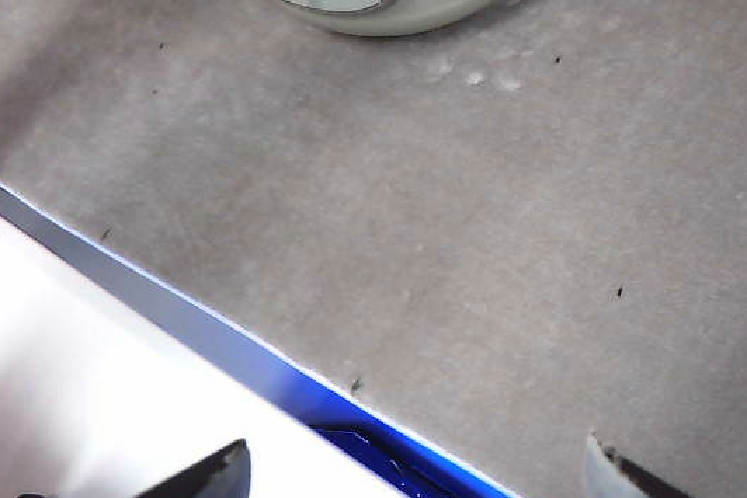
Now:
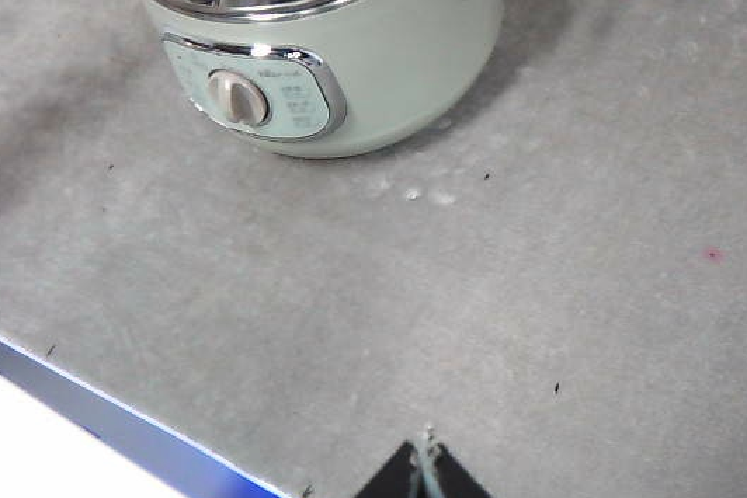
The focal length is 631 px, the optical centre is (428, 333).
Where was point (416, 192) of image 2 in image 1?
[479, 77]
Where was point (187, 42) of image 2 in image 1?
out of view
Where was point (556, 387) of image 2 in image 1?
[619, 291]
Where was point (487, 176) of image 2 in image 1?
[558, 59]
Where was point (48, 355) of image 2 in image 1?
[103, 239]
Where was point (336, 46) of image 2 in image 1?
out of view
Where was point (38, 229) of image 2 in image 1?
[90, 111]
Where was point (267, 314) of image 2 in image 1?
[319, 205]
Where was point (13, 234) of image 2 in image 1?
[65, 116]
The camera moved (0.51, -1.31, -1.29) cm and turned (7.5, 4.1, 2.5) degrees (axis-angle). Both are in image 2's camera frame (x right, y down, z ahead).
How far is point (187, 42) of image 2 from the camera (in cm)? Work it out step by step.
In image 1: out of view, so can't triangulate
Estimated depth ≈ 38.4 cm
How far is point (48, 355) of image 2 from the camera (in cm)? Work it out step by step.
In image 1: (103, 239)
Lens distortion: small
Corrected for the turn = (103, 239) rotated by (-7.5, -4.1, -2.5) degrees = (45, 336)
Shift in y = 336 - 355 = -19 px
Pixels from centre = 336 - 333 = 3 px
Depth = (focal length · move down - pixels from centre · move ahead) / shift = (631 · (-1.31) - 3 · (-1.29)) / (-19) = (-826.61 - (-3.87)) / (-19) = -822.74 / (-19) = 43.3 cm
